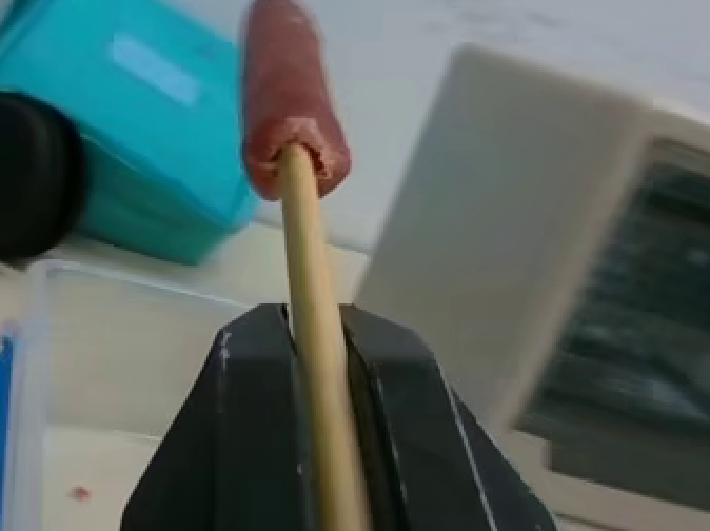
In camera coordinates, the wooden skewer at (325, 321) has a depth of 8.4 centimeters.
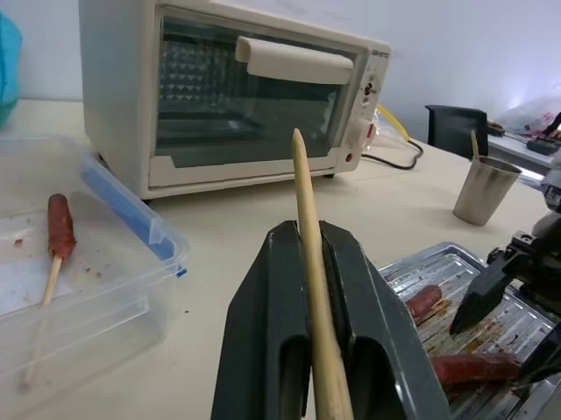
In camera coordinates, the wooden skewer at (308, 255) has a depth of 7.7 centimeters.
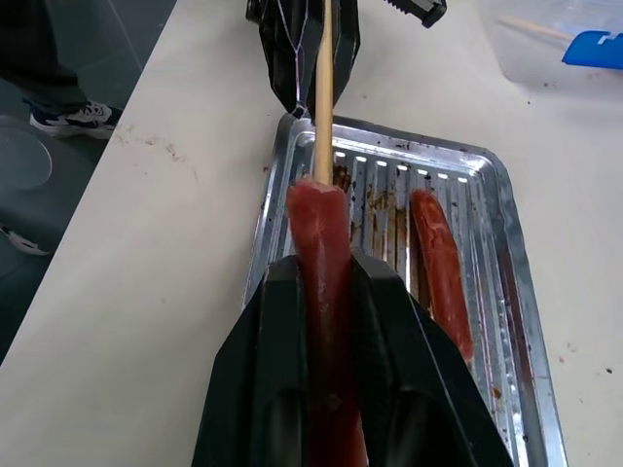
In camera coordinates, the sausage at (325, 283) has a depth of 8.4 centimeters.
